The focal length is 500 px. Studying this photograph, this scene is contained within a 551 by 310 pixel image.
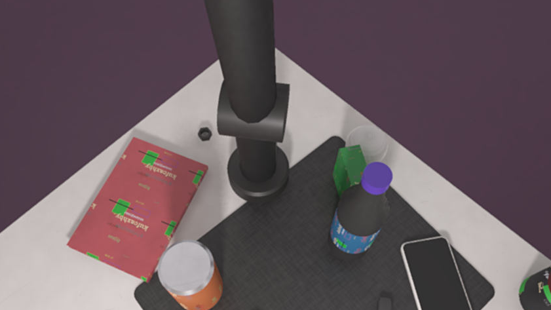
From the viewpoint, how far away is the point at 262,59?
1.442 ft

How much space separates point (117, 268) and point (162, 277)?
15.7cm

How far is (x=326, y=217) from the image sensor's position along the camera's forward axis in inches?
29.21

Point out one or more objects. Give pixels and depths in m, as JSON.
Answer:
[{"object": "book", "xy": [139, 208], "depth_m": 0.735}, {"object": "nut", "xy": [204, 130], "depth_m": 0.803}, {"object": "can", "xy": [190, 275], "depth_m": 0.581}, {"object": "bottle", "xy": [360, 213], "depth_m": 0.571}]

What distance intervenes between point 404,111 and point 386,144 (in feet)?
4.050

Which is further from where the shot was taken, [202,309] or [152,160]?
[152,160]

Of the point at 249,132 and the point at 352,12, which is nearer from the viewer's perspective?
the point at 249,132

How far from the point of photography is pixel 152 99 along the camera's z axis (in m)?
1.944

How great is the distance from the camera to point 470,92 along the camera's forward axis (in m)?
1.961

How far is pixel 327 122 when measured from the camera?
2.679 feet

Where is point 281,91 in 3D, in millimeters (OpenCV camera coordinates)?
(7, -72, 569)

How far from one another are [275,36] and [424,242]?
1.515 metres

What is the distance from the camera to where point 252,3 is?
359 millimetres

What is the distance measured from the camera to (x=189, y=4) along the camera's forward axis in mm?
2160

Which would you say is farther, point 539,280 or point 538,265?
point 538,265

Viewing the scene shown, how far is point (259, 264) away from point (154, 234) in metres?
0.156

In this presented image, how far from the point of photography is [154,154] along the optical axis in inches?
30.50

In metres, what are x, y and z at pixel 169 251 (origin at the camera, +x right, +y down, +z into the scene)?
(-0.126, 0.114, 0.594)
